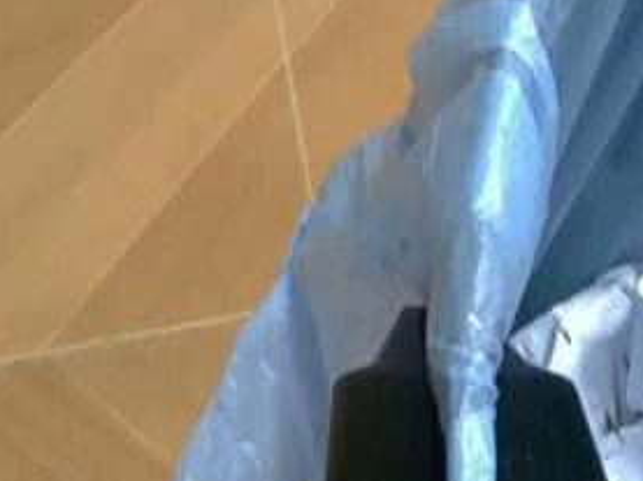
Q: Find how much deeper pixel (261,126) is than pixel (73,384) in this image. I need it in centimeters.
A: 12.4cm
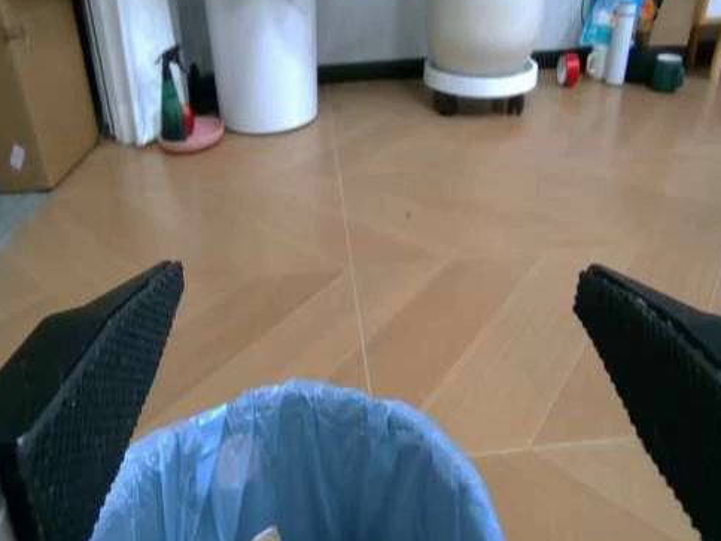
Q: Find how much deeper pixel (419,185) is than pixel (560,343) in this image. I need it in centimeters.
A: 48.0cm
